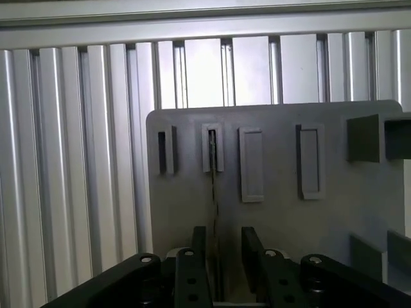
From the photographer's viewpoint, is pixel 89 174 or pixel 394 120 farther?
pixel 89 174

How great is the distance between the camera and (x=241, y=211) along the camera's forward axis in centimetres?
20.4

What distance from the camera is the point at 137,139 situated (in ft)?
0.693

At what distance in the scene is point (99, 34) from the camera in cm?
20.8

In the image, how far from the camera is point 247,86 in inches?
8.21

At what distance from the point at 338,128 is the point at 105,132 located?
19.0 cm

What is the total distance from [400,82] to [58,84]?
0.937 feet

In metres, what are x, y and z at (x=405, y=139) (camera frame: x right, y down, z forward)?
(0.148, -0.013, 0.185)

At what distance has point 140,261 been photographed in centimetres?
9.8

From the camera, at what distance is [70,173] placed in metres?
0.210

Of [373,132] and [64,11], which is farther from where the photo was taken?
[64,11]

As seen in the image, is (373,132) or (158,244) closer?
(373,132)

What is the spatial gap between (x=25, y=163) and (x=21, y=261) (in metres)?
0.083

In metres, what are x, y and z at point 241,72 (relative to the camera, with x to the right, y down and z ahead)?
(0.030, -0.070, 0.209)

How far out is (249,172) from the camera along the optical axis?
195mm

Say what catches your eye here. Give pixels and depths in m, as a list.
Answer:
- ram (213, 187): 0.200 m

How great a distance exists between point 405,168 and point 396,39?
108 millimetres

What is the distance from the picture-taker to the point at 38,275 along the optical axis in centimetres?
21.1
